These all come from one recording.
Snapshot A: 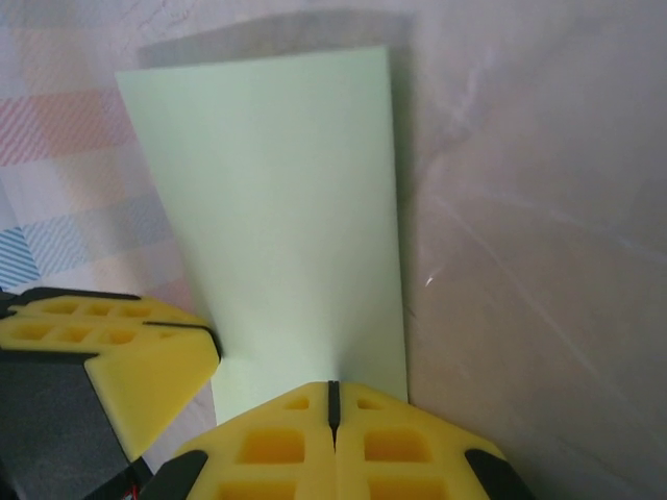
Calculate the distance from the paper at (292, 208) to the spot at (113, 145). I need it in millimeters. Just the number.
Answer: 113
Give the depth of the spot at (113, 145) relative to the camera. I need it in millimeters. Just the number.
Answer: 158
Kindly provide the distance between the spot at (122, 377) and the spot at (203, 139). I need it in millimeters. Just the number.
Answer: 70
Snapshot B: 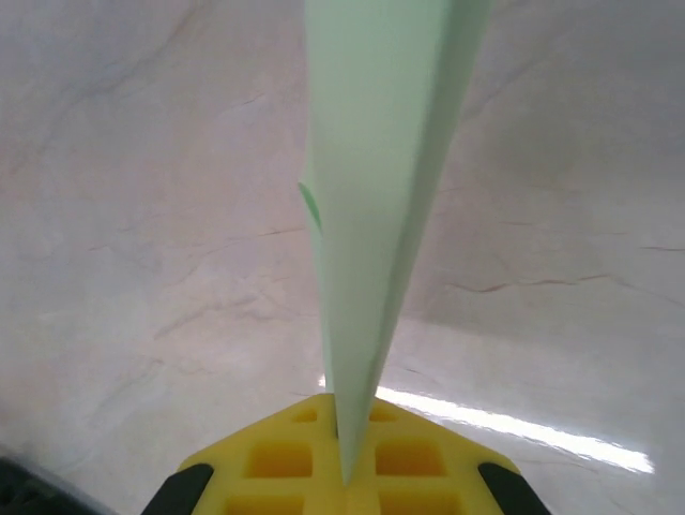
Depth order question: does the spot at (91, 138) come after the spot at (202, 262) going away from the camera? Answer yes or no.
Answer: Yes
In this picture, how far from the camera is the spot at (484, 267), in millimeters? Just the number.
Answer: 198
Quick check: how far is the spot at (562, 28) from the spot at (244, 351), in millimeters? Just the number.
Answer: 242
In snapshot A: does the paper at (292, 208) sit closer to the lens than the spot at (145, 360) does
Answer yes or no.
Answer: Yes
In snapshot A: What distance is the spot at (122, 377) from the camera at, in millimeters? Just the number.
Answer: 114
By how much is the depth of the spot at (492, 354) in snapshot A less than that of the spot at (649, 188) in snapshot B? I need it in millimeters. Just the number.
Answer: 103
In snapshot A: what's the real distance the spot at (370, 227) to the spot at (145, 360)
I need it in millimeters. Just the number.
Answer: 87
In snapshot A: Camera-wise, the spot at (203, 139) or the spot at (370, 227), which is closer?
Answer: spot at (370, 227)
